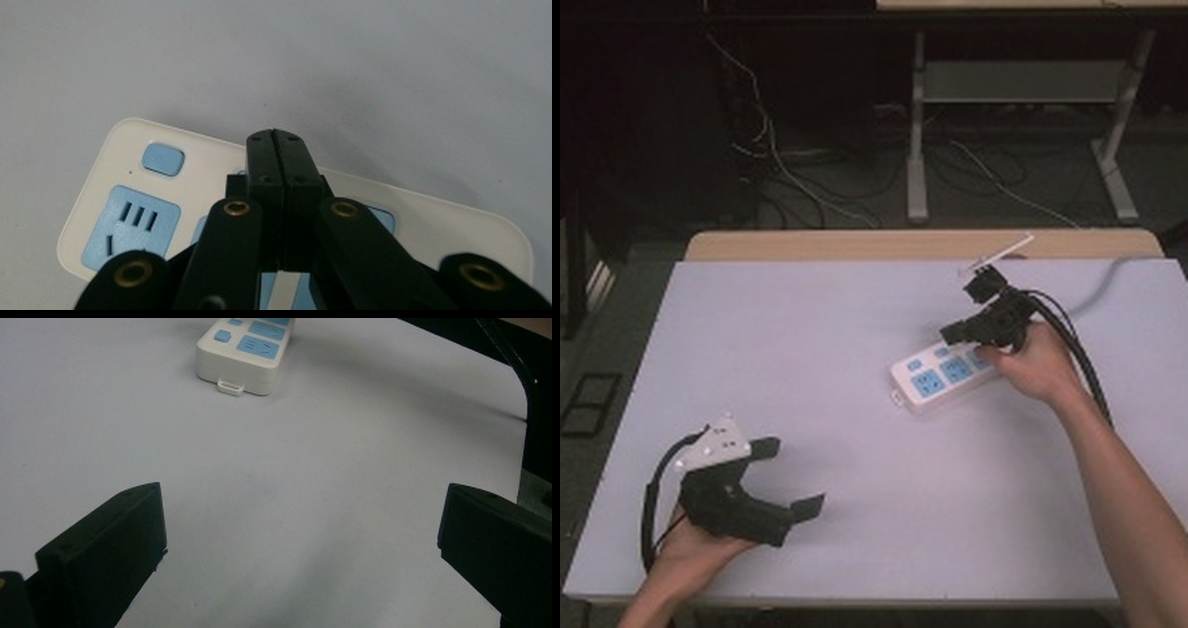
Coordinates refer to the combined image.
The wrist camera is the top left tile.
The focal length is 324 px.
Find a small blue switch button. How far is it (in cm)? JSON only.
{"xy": [163, 159], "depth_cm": 13.8}
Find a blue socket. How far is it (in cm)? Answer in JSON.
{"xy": [129, 227], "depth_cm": 13.0}
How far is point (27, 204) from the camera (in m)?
0.179
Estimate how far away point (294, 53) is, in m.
0.178
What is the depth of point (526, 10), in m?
0.159
